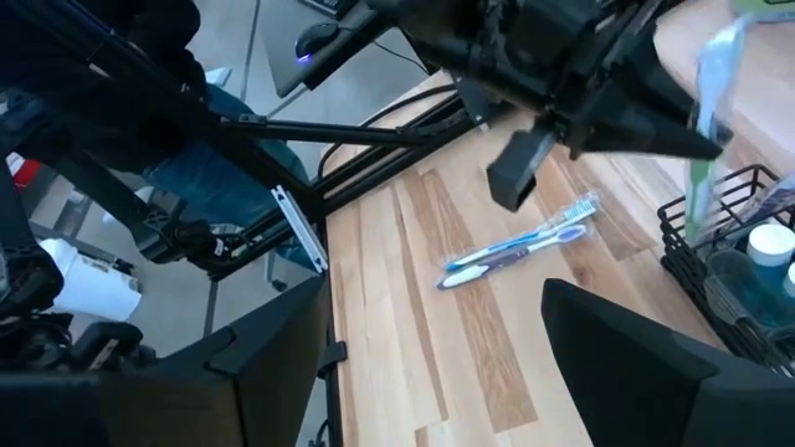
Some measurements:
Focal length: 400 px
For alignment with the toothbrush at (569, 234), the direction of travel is right.
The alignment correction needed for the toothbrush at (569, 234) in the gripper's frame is 7.0 in to the right and 4.2 in down.
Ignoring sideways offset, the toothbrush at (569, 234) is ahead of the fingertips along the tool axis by 12.3 in.
